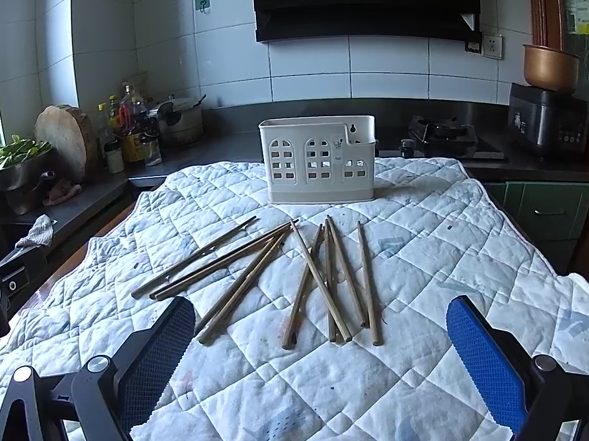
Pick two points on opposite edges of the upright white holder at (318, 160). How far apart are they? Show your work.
True size ~ 18.7 cm
Opposite edges: (265, 163), (374, 158)
Apparent size = sqrt((374 - 265)**2 + (163 - 158)**2) = 109 px
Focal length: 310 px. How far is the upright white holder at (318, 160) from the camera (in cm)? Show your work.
Depth = focal length * true size / apparent size = 310 * 18.7 / 109 = 53.2 cm
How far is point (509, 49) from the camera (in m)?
1.03
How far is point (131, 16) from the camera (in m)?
1.05
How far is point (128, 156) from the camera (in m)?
0.96
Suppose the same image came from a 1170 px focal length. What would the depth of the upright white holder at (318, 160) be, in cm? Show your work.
Depth = focal length * true size / apparent size = 1170 * 18.7 / 109 = 200.7 cm
